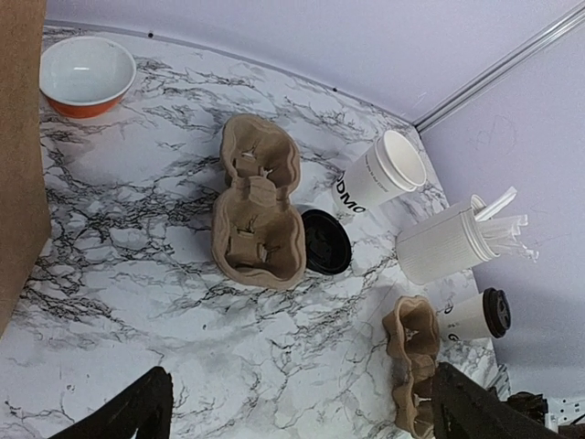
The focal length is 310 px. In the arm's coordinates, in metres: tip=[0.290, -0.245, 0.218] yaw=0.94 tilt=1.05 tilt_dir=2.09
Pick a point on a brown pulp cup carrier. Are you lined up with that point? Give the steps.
Brown pulp cup carrier: at (412, 356)
Spot straight below the gripper: (170, 373)
Gap right in the image ≈ 0.312 m
Gap up in the image ≈ 0.021 m
Image right, in the arm's axes = (cos(yaw), sin(yaw)) = (cos(0.94), sin(0.94)) = (0.590, 0.808)
Image up, in the arm's axes = (-sin(yaw), cos(yaw)) = (-0.808, 0.590)
Move = gap right * image right + gap up * image up = 0.312 * (0.590, 0.808) + 0.021 * (-0.808, 0.590) = (0.167, 0.264) m
Target = tip + move = (0.290, -0.245) + (0.167, 0.264) = (0.457, 0.019) m
Length of the move = sqrt(0.167^2 + 0.264^2) = 0.312 m
Lined up (within 0.02 m)? 0.312 >= 0.02, so no
